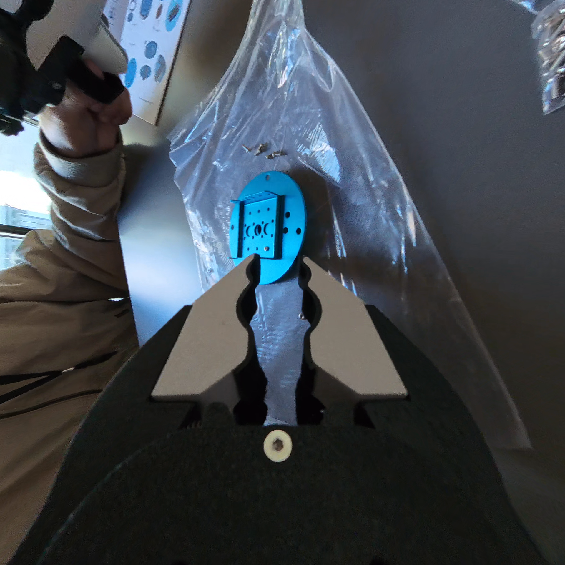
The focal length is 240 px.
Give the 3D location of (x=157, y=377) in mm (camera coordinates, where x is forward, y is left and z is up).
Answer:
(68, 35, -27)

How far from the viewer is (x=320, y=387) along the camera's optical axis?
7.0 cm

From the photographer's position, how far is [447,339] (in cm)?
10.6

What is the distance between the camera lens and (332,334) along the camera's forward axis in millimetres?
81

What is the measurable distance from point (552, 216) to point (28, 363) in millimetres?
485

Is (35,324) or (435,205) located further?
(35,324)

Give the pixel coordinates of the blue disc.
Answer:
(290,244)

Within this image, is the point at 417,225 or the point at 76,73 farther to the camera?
the point at 76,73

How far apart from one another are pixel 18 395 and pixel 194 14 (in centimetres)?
46.9

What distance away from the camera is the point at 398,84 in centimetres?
12.3

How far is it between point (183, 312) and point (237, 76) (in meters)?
0.219

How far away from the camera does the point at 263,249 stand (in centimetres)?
16.4

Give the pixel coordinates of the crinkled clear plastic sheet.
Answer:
(290,107)

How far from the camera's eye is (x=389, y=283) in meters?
0.122

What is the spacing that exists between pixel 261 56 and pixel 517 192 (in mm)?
199

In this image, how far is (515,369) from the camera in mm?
92

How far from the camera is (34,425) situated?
0.900 ft

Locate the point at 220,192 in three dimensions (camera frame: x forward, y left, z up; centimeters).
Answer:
(21.1, 5.5, 8.1)

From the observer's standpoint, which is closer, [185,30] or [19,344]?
[185,30]
